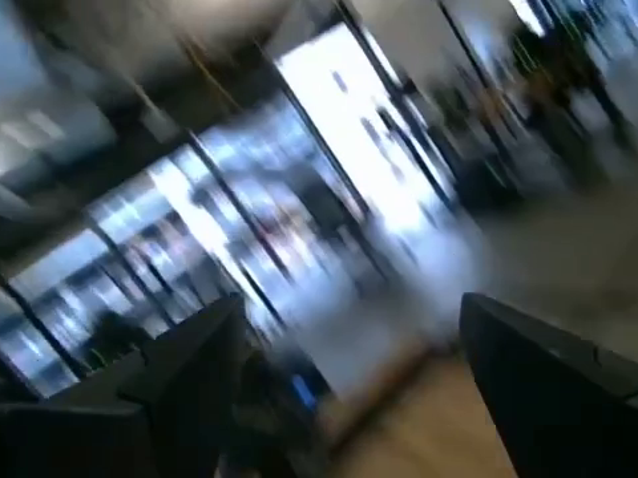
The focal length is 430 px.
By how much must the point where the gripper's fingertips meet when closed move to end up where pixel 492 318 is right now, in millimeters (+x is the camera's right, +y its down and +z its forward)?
(25, -1, -18)

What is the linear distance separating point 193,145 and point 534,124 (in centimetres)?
249.3

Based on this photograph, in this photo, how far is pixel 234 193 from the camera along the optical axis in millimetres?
3353

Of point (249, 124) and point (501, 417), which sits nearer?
point (501, 417)

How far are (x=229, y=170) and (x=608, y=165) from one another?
261.5 centimetres

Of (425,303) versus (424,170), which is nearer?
(425,303)

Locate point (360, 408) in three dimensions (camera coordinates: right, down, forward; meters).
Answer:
(0.081, 0.326, 0.834)

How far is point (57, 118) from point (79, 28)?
0.686 meters

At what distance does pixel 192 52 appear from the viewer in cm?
329.2

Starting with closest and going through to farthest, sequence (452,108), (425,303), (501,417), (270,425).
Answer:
1. (501,417)
2. (270,425)
3. (425,303)
4. (452,108)

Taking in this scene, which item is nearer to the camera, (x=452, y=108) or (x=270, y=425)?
(x=270, y=425)

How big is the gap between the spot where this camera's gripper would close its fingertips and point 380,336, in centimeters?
261.1

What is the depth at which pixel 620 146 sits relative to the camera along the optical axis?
9.155ft

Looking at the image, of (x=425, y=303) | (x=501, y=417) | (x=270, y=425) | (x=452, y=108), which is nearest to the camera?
(x=501, y=417)

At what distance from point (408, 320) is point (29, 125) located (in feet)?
8.656

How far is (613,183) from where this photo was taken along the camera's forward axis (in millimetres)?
2553

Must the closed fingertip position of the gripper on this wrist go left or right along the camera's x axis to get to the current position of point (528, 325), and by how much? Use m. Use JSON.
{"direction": "right", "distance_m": 0.029}

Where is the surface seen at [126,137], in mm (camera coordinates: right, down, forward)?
(-1402, -744, 3170)

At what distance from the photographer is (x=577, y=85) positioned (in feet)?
9.435

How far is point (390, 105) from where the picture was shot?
343.9cm

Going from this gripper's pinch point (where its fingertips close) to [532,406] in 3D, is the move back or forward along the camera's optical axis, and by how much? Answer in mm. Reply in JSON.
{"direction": "back", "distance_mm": 31}

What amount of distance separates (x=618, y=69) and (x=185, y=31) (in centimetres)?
312.8

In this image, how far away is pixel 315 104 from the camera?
3440 millimetres

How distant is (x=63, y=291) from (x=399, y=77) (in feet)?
9.639

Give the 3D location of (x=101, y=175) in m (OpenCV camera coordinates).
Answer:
(-1.563, -0.455, 3.123)

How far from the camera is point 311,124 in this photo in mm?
3461

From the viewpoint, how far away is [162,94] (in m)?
3.234
